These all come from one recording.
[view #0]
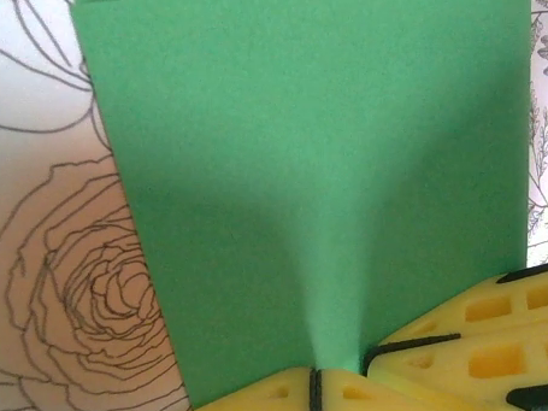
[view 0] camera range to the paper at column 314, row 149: 0.083 meters
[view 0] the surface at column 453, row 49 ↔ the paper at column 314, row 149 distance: 0.041 meters
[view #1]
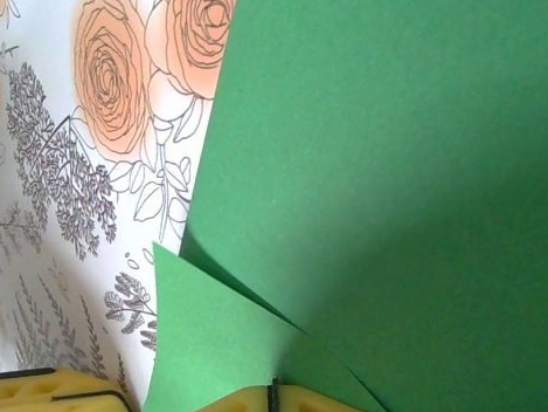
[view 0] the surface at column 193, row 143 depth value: 0.069 meters
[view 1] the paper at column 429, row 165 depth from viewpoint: 0.061 meters
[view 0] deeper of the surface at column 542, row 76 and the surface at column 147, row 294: The surface at column 542, row 76
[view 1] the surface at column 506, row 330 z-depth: 0.058 meters
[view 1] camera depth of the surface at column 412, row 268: 0.065 meters
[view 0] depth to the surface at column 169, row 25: 0.063 meters
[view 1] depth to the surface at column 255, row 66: 0.079 meters
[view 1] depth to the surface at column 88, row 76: 0.125 meters
